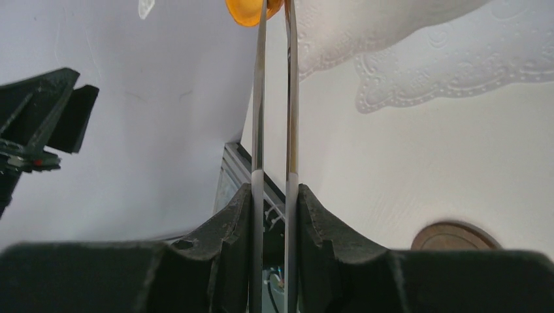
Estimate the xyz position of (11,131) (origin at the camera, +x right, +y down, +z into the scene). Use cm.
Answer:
(-22.2, -2.1, 23.1)

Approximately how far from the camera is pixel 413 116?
11.77 inches

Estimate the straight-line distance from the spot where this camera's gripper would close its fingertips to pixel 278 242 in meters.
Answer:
0.355

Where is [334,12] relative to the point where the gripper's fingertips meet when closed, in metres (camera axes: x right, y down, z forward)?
(0.044, -0.127, 0.063)

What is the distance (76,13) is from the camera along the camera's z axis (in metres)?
0.441

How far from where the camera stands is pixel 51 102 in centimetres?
24.3

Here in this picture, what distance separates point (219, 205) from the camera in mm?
778

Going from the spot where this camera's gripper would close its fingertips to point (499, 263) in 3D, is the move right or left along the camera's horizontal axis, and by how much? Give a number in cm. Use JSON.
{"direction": "right", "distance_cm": 2.8}

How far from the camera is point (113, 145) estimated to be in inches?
22.62

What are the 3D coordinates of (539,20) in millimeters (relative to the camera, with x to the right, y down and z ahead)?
(195, -102, 210)

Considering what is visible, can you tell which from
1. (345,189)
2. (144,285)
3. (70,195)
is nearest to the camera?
(144,285)

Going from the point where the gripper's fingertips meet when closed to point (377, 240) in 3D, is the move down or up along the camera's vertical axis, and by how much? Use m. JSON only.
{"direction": "down", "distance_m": 0.087}

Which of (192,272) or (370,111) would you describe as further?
(370,111)

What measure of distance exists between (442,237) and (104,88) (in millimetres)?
577

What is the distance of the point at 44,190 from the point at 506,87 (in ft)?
2.410

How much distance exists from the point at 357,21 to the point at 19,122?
28.3 centimetres

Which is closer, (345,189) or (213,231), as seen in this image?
(213,231)

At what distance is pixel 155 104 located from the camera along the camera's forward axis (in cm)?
57.7

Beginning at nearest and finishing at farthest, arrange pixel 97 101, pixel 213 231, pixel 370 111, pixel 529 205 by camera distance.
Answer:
1. pixel 213 231
2. pixel 529 205
3. pixel 370 111
4. pixel 97 101

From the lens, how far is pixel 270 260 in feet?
1.537

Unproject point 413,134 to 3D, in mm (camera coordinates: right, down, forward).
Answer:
(144, -24, 301)

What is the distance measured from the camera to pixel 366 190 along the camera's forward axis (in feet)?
1.174

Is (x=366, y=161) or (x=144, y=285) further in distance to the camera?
(x=366, y=161)

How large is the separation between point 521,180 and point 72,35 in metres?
0.618

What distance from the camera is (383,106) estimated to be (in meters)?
0.319

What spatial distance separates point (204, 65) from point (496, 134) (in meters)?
0.520

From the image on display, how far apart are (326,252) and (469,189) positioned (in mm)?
254
